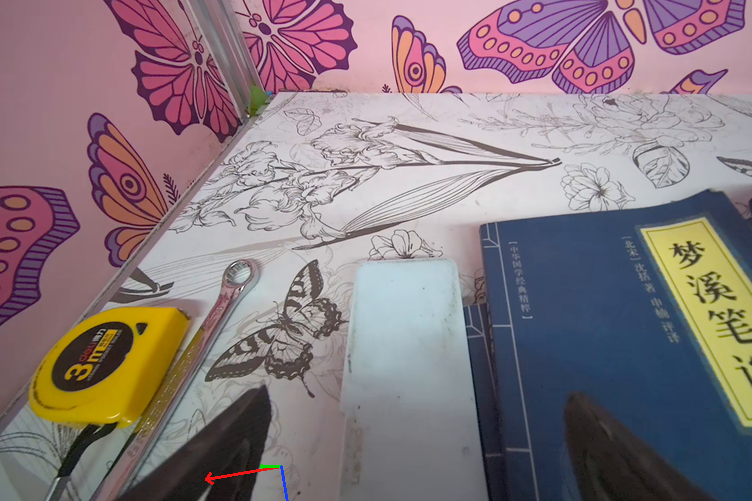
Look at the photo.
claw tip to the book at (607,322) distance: 4 inches
